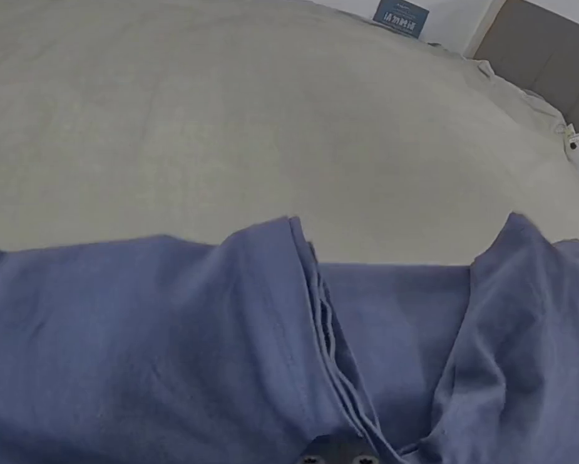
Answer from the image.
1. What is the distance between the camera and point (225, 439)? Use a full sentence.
The distance from the camera to point (225, 439) is 10.9 cm.
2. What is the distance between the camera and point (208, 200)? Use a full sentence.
The distance from the camera to point (208, 200) is 19.8 cm.
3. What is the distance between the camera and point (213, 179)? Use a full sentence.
The distance from the camera to point (213, 179) is 21.2 cm.
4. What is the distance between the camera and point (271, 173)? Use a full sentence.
The distance from the camera to point (271, 173) is 23.1 cm.
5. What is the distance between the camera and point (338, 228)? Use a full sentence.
The distance from the camera to point (338, 228) is 21.0 cm.
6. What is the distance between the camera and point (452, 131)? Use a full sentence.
The distance from the camera to point (452, 131) is 38.8 cm.
